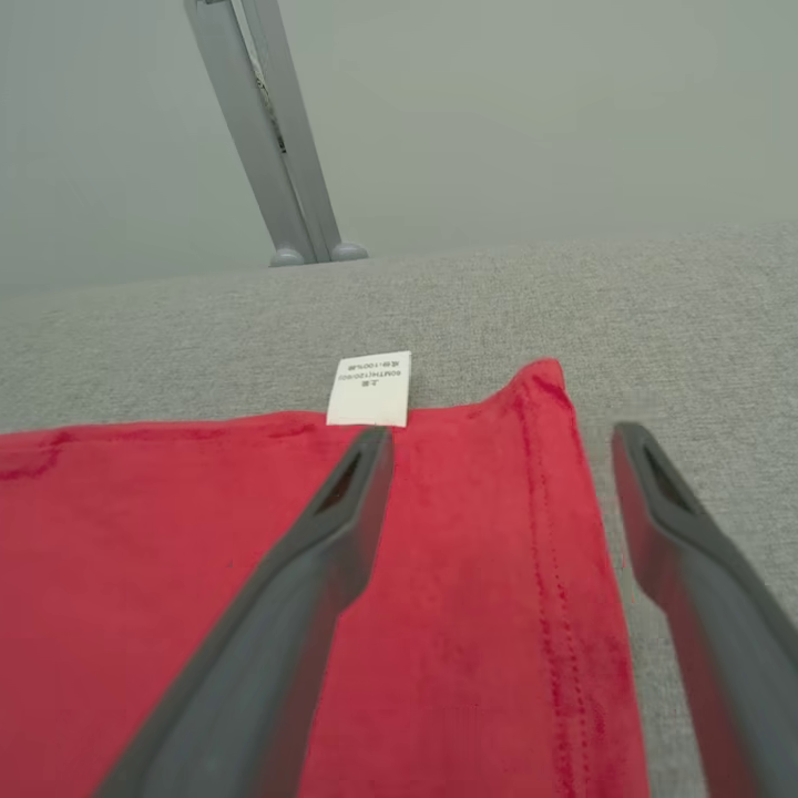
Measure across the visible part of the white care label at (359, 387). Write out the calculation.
Actual span ≈ 2.6 cm
Endpoints: (332, 386), (408, 389)
Apparent span = sqrt((408 - 332)^2 + (389 - 386)^2) = 76 px
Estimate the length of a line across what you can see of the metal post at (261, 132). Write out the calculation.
Actual span ≈ 7.7 cm
Endpoints: (234, 142), (308, 117)
Apparent span = sqrt((308 - 234)^2 + (142 - 117)^2) = 78 px
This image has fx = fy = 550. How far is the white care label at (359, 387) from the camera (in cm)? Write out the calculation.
Distance from the camera = focal length * actual span / apparent span = 550 * 2.6 / 76 = 18.8 cm
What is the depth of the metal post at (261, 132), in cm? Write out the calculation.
Distance from the camera = focal length * actual span / apparent span = 550 * 7.7 / 78 = 54.3 cm
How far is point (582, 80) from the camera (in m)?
0.48
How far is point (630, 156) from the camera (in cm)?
53.2
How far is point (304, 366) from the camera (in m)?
0.22
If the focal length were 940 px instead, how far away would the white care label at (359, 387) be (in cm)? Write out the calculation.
Distance from the camera = focal length * actual span / apparent span = 940 * 2.6 / 76 = 32.2 cm
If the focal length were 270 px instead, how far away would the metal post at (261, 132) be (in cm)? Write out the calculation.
Distance from the camera = focal length * actual span / apparent span = 270 * 7.7 / 78 = 26.7 cm
